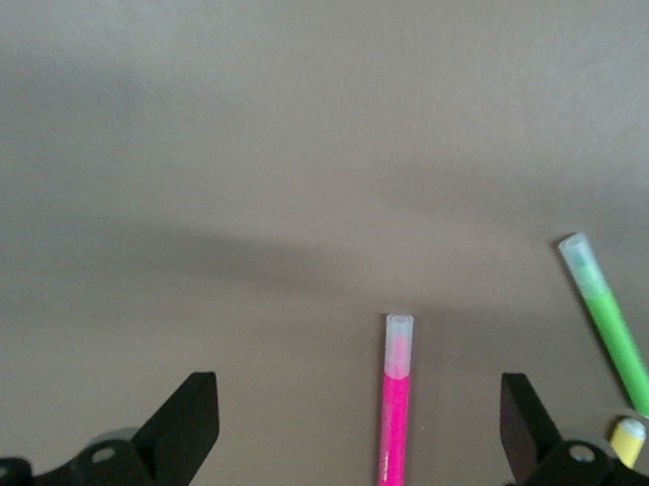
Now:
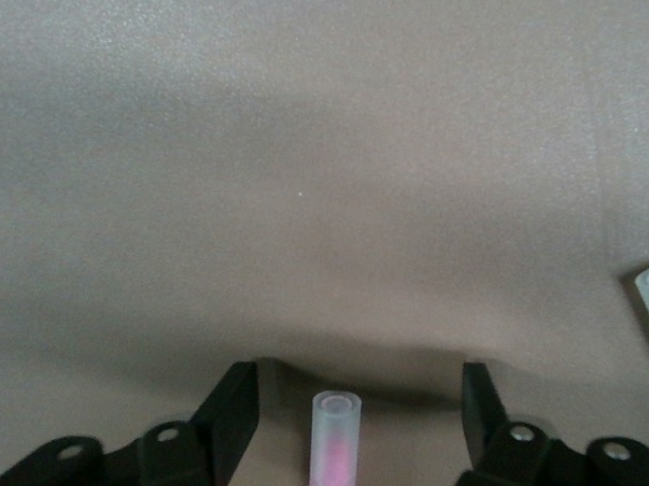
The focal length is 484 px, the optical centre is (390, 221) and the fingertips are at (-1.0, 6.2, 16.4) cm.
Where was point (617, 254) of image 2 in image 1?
[549, 231]
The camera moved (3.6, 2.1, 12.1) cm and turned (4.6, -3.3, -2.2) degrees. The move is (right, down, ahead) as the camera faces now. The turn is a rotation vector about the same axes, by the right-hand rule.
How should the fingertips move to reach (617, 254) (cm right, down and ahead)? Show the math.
In image 1: (549, 231)
Lens distortion: small
Corrected for the turn = (549, 231) rotated by (-4.6, 3.3, 2.2) degrees = (580, 277)
Shift in x = 580 - 617 = -37 px
Pixels from centre = 580 - 390 = 190 px
Depth = (focal length · move right - pixels from centre · move ahead) / shift = (484 · 3.6 - 190 · 12.1) / (-37) = (1742.4 - 2299) / (-37) = -556.6 / (-37) = 15.0 cm
Right of the camera = (x - centre x) · depth / focal length = (617 - 390) · 15.0 / 484 = 7.0 cm
Down from the camera = (y - centre y) · depth / focal length = (254 - 221) · 15.0 / 484 = 1.0 cm
Offset = (right, down, depth) - fingertips = (7.0, 1.0, 15.0) - (-1.0, 6.2, 16.4) = (8.0, -5.2, -1.4) cm
Would closing now pinch that exact spot? no
